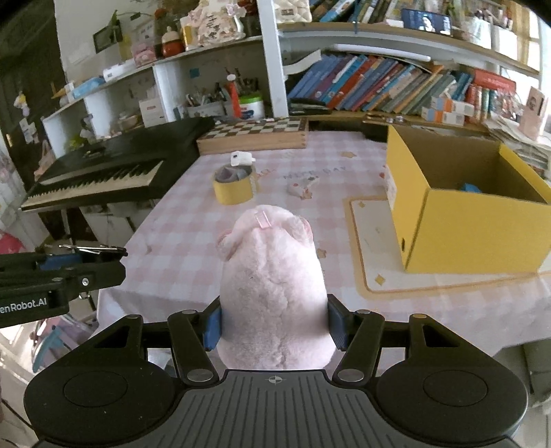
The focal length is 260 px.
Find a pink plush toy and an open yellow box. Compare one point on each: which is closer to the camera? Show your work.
Pink plush toy: at (272, 282), depth ≈ 10.8 cm
Open yellow box: at (475, 221), depth ≈ 21.3 cm
Comparison: 10.8 < 21.3
Answer: pink plush toy
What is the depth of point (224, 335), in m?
0.112
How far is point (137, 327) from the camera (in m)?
0.074
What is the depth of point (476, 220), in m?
0.213
